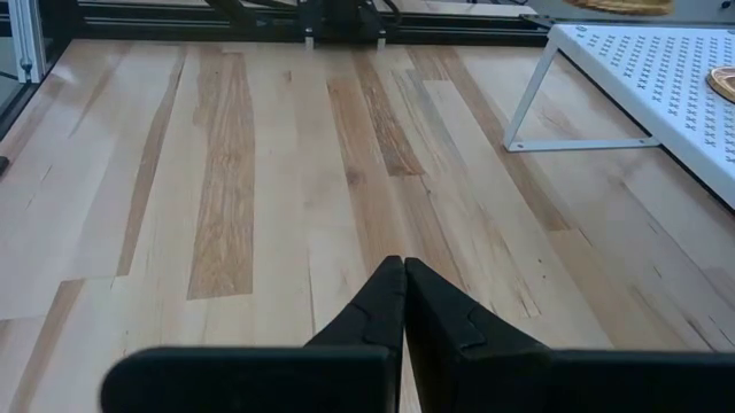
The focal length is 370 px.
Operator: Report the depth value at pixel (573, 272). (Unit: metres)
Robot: ~0.316 metres
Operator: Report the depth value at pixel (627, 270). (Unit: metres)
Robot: ~0.324 metres
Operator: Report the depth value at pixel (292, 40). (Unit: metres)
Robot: ~0.530 metres
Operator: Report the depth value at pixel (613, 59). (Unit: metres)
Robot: ~0.291 metres
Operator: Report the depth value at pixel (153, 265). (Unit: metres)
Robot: ~0.276 metres
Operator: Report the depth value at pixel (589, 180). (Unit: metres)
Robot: ~0.401 metres
